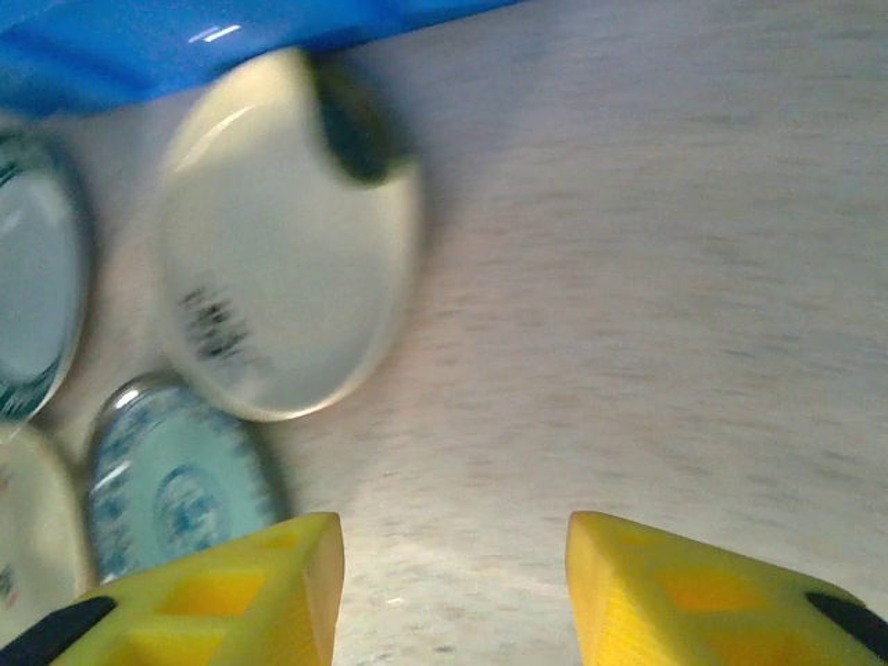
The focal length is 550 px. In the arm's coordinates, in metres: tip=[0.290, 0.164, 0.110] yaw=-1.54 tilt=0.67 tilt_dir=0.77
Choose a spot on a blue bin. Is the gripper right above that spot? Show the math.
Blue bin: pixel (75, 56)
Going straight down, the gripper lands at: (595, 447)
Error right in the picture ≈ -0.201 m
Error up in the picture ≈ 0.158 m
Picture right, in the arm's axes = (cos(yaw), sin(yaw)) = (cos(-1.54), sin(-1.54)) = (0.031, -1.000)
Picture up, in the arm's axes = (-sin(yaw), cos(yaw)) = (1.000, 0.031)
Move = error right × picture right + error up × picture up = -0.201 × (0.031, -1.000) + 0.158 × (1.000, 0.031) = (0.152, 0.206) m
New position = tip + move = (0.290, 0.164) + (0.152, 0.206) = (0.442, 0.370) m
Distance to move = √(0.152² + 0.206²) = 0.256 m
Lined up (within 0.02 m)? 0.256 ≥ 0.02, so no
